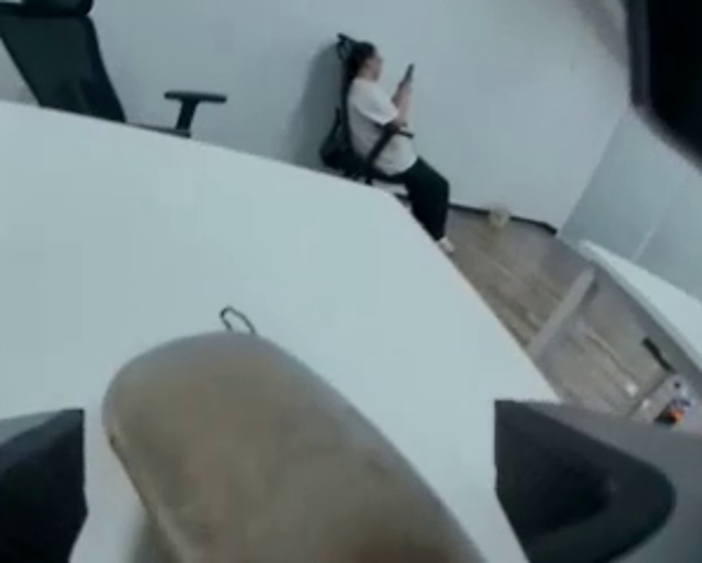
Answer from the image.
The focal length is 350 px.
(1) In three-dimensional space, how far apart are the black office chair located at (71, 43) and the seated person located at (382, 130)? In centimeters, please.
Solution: 153 cm
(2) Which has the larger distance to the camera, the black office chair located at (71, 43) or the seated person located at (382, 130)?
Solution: the seated person
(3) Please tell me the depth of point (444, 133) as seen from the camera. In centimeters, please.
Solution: 276 cm
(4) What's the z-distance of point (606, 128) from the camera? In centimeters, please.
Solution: 404 cm
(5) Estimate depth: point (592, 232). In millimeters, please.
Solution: 4352 mm
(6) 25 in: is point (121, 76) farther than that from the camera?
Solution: yes
